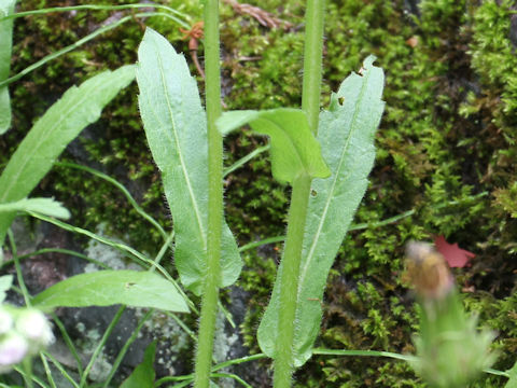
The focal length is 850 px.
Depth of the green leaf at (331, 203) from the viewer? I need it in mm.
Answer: 184
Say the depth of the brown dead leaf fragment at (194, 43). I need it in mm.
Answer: 223
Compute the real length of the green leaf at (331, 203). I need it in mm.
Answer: 68
